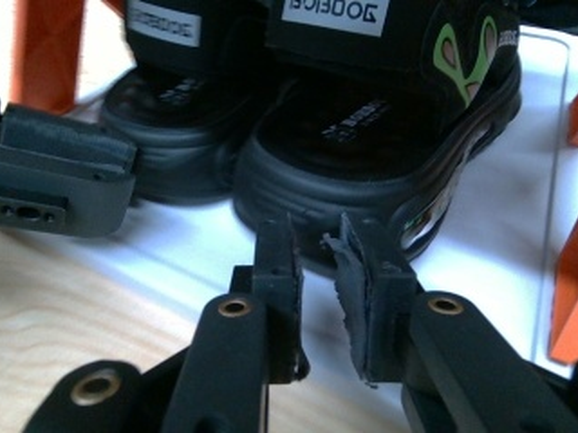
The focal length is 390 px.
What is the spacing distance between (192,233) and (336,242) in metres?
0.075

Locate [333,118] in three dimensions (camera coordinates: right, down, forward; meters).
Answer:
(0.014, -0.031, 0.125)

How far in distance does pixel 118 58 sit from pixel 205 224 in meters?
0.182

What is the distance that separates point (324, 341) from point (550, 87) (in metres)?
0.190

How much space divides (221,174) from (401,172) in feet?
0.247

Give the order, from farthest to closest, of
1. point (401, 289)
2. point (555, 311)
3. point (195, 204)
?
point (195, 204) > point (555, 311) > point (401, 289)

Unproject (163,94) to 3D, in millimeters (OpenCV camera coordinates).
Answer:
(-50, -49, 156)

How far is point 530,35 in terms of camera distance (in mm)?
251

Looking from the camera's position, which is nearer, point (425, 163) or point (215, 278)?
point (425, 163)

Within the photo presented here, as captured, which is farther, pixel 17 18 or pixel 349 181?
pixel 17 18

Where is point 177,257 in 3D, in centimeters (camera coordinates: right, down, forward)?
(-4.0, 1.5, 14.2)

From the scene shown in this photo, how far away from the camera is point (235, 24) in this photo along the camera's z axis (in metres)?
0.138

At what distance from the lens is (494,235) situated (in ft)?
0.464

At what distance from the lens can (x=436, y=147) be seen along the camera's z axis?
0.108 m

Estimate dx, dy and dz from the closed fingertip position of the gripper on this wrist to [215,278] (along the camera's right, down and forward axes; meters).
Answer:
(-0.032, 0.015, 0.022)

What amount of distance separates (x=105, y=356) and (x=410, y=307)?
104mm

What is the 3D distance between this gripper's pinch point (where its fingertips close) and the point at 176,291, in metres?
0.053

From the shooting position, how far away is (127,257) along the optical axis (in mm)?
143

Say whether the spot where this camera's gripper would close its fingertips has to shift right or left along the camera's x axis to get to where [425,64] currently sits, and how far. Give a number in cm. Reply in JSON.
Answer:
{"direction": "right", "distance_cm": 2.7}

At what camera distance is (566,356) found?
0.107 meters

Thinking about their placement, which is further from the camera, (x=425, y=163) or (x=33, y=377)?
(x=33, y=377)

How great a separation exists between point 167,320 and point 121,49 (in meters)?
0.223

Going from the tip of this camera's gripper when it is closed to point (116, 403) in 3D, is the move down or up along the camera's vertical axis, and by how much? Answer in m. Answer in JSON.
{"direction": "down", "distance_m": 0.017}

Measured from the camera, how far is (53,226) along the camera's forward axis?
12.1 cm

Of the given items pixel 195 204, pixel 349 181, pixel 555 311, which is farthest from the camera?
pixel 195 204

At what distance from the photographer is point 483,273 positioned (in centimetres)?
13.1

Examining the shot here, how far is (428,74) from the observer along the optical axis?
0.337 feet
